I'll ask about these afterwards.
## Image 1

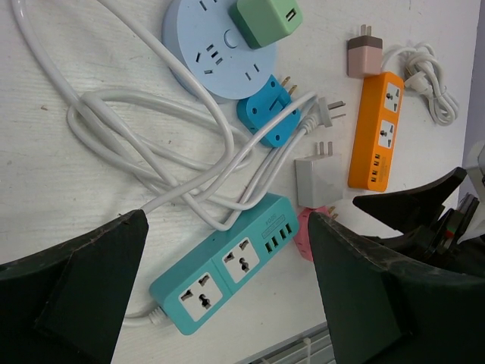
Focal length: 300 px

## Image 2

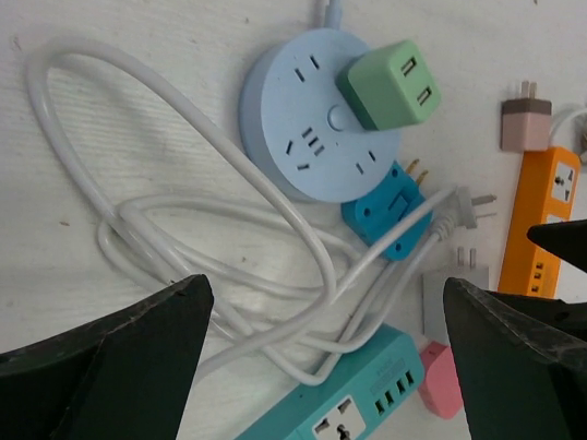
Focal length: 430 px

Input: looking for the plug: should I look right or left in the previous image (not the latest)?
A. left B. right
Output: B.
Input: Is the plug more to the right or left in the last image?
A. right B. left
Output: A.
